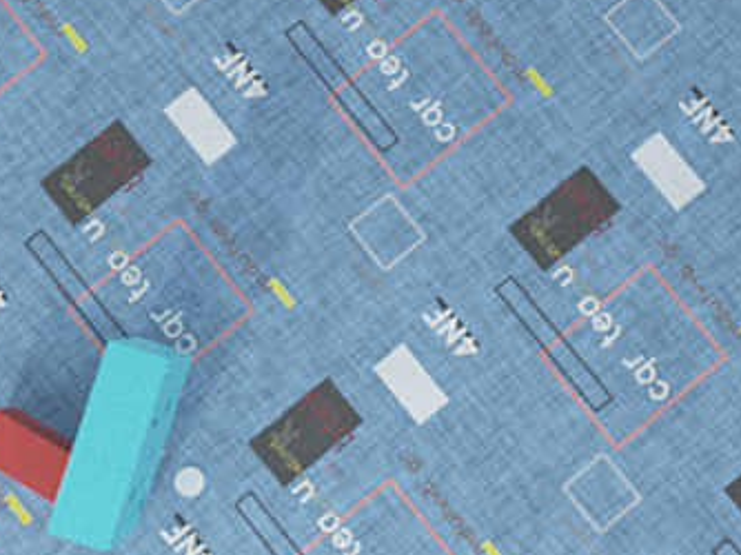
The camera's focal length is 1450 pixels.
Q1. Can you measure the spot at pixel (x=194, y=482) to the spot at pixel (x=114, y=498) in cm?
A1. 11 cm

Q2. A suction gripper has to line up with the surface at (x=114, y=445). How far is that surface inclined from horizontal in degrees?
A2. 0°

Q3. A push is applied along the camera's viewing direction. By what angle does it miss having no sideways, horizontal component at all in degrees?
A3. 3°

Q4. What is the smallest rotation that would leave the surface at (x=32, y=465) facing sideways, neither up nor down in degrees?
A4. 90°

